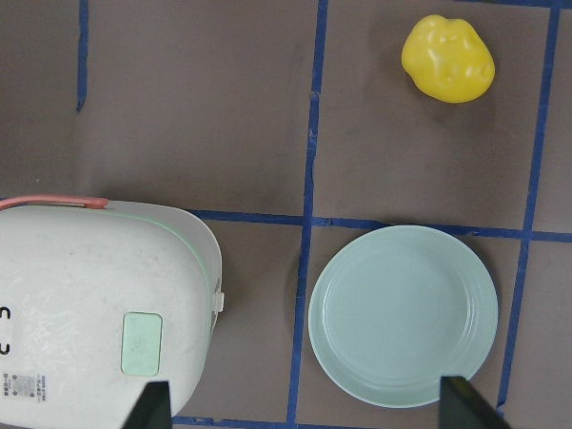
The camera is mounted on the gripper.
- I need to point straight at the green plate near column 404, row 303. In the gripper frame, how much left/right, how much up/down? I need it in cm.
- 13.5 centimetres right, 6.1 centimetres down
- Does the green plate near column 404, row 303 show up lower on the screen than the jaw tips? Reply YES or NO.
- NO
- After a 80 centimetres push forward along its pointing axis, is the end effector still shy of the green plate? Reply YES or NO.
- NO
